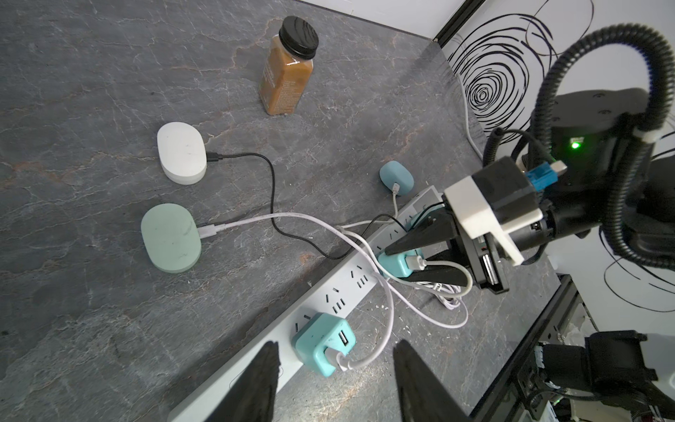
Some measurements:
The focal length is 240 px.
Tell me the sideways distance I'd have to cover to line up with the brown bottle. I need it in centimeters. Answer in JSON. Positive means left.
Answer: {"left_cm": 5.2}
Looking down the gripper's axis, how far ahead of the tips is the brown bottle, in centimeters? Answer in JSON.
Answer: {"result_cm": 24.7}
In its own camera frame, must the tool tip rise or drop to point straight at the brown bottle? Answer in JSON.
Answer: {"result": "up"}
